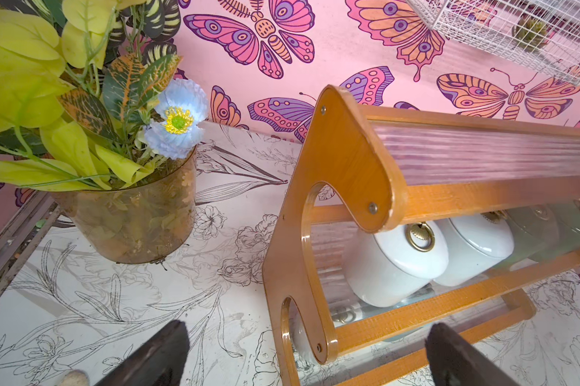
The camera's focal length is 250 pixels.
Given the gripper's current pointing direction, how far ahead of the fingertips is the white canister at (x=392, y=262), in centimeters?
Around 9.2 centimeters.
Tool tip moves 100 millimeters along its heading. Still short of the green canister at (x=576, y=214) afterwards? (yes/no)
Yes.
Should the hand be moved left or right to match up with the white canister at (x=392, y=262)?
Right.
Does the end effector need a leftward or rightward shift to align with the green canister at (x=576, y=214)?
Right.
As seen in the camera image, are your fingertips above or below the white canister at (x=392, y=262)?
Below.
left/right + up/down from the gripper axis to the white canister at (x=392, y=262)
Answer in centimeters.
6.7 centimeters right and 4.6 centimeters down.
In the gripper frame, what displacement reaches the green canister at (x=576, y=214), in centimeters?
33.8 centimeters right, 7.2 centimeters down and 20.5 centimeters forward.
